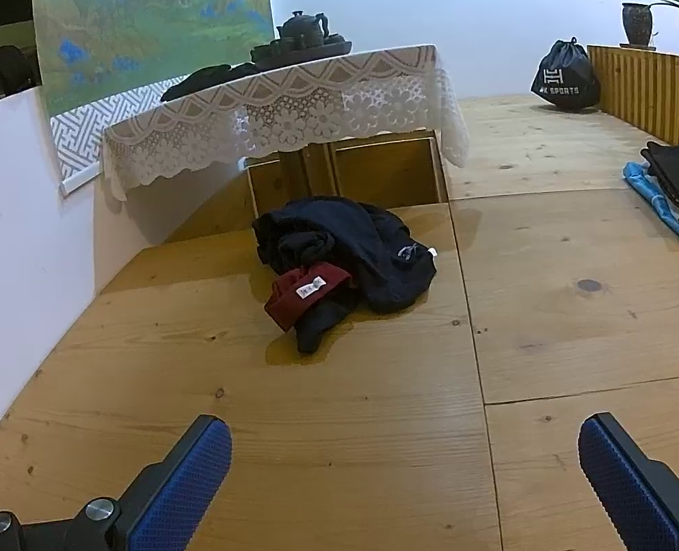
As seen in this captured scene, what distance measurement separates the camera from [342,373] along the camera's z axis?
422 millimetres

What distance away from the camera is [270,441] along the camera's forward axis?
0.363 metres

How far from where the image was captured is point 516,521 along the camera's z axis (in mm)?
240

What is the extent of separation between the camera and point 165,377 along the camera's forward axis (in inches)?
18.90

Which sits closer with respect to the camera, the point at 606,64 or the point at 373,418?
the point at 373,418

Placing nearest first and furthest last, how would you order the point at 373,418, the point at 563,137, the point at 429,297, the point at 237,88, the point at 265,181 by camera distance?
the point at 373,418 < the point at 429,297 < the point at 237,88 < the point at 563,137 < the point at 265,181

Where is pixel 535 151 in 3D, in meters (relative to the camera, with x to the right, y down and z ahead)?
(0.479, -0.317, 0.936)

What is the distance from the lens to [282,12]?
5.585 feet

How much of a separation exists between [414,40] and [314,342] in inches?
66.11

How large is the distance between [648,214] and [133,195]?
105.8 cm

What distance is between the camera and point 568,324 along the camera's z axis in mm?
400

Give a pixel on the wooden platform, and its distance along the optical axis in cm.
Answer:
(651, 323), 36.1 cm

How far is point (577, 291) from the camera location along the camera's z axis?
17.39 inches

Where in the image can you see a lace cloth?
(289,111)

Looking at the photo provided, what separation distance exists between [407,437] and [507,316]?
190mm

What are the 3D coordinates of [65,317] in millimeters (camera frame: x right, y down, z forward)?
(-516, 71, 662)

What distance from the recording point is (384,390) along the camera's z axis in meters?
0.389
